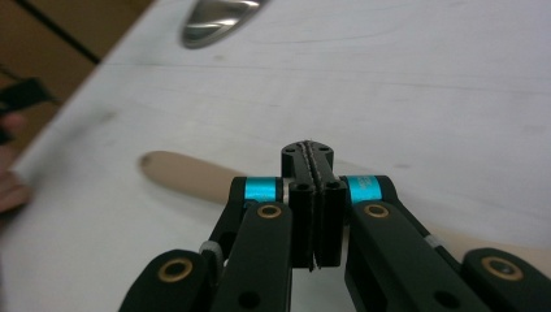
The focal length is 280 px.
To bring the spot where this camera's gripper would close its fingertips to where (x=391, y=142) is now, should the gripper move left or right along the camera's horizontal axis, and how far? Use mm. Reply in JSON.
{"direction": "right", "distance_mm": 42}

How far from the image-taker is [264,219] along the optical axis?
6.4cm

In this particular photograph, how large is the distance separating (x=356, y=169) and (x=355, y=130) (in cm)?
2.1

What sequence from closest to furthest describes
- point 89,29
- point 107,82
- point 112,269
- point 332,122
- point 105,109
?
point 332,122 → point 112,269 → point 105,109 → point 107,82 → point 89,29

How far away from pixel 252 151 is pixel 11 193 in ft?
0.953

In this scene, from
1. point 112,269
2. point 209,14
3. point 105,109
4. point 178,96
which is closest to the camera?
point 112,269

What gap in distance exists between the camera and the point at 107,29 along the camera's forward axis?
63.81 inches

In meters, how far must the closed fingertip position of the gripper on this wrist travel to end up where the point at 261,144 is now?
0.057

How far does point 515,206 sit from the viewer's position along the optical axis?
0.296 ft

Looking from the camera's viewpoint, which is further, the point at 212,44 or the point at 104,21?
the point at 104,21

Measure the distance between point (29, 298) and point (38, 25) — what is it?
1782mm

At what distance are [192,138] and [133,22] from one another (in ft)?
6.105

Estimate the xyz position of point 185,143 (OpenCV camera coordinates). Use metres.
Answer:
(-0.067, -0.008, 0.207)

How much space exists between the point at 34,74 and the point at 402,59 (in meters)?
1.922

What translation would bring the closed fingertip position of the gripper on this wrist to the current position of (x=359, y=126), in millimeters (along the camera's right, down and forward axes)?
(31, -20, 24)

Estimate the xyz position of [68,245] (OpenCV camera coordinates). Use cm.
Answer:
(-16.2, 7.0, 21.8)

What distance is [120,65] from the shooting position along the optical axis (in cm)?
39.7

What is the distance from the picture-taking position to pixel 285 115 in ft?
0.550

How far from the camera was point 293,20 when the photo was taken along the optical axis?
0.723 feet

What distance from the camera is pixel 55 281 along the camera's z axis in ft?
0.662

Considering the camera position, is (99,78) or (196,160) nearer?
(196,160)

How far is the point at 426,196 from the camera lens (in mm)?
105

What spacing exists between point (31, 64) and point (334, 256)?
194.9 cm

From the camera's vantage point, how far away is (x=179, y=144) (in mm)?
210

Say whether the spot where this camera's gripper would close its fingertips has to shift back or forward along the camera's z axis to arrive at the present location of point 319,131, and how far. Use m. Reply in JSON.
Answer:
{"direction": "forward", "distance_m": 0.035}

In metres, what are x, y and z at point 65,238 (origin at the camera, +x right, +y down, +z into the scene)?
(-0.169, 0.067, 0.225)

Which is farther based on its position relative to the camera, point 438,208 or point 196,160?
point 196,160
